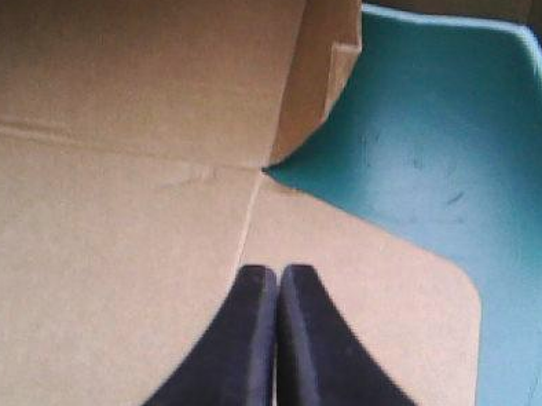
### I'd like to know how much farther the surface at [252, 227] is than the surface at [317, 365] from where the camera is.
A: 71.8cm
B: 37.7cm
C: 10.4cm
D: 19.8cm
D

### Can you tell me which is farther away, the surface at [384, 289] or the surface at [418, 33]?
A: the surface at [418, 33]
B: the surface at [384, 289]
A

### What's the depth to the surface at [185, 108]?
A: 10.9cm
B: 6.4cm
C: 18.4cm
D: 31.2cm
D

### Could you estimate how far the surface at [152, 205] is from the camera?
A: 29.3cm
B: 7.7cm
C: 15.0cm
A

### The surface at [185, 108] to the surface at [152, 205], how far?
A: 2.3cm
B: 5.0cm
B

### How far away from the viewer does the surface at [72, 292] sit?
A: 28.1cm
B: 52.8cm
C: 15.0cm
A

